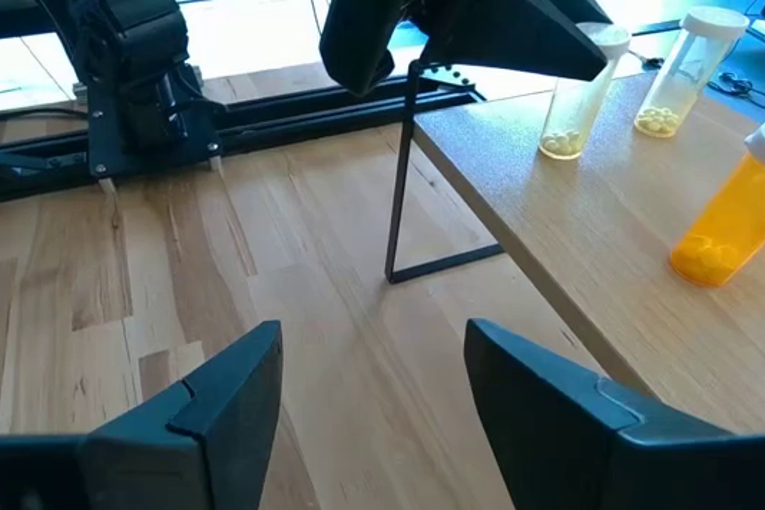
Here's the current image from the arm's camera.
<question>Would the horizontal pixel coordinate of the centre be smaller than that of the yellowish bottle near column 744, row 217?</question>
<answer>yes</answer>
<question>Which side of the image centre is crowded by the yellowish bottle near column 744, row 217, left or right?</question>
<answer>right</answer>
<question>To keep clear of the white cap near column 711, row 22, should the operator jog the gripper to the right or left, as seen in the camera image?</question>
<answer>left</answer>
